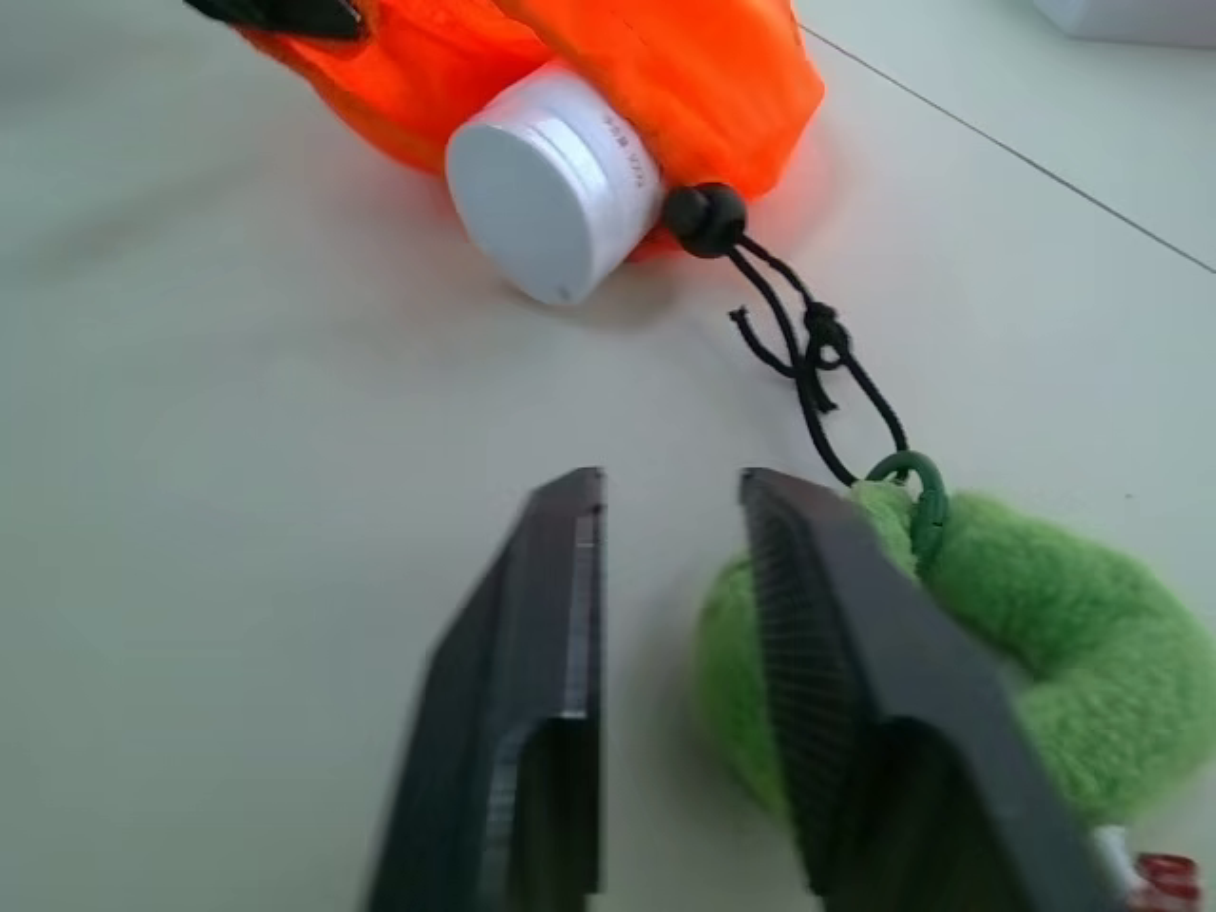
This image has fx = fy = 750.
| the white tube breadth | 4.3cm |
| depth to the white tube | 15.4cm |
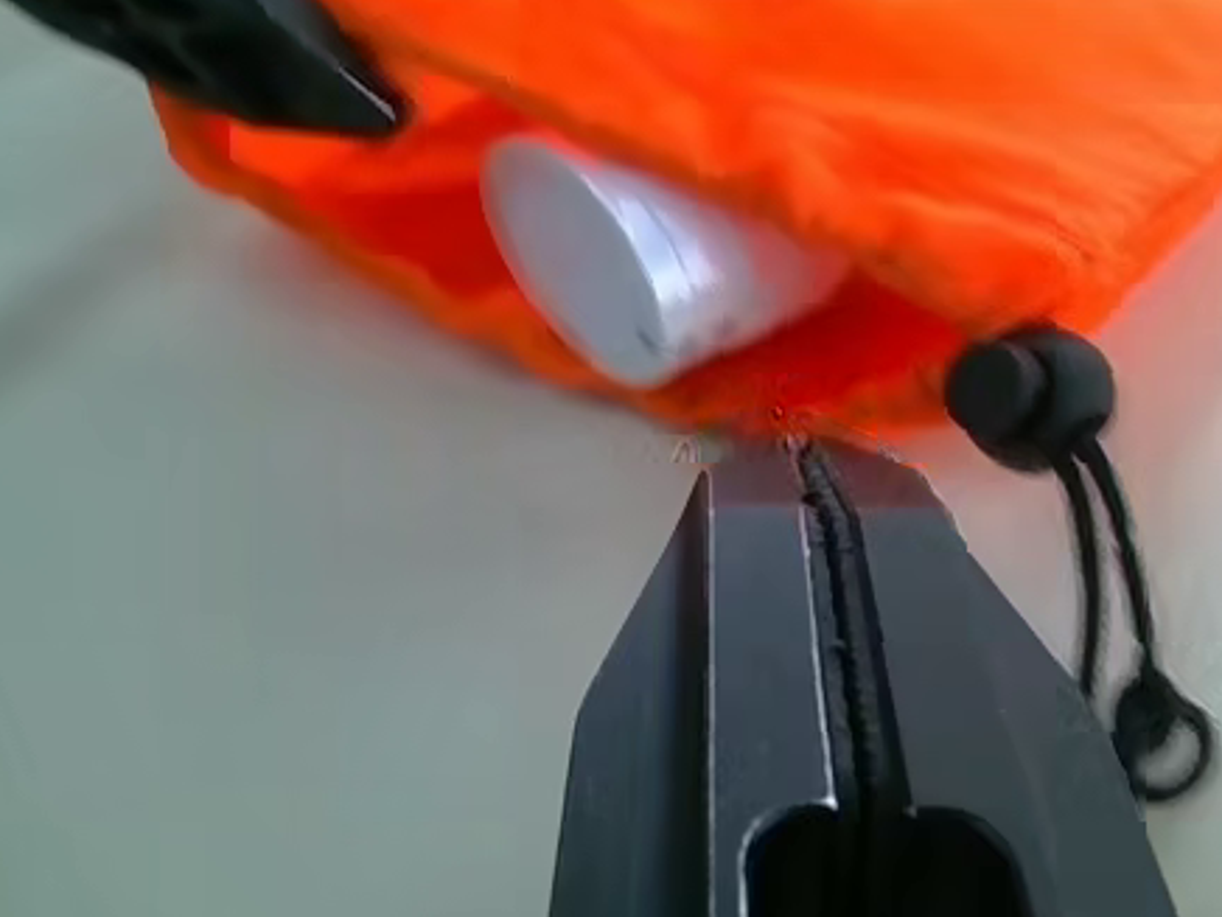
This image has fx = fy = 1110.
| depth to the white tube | 13.1cm |
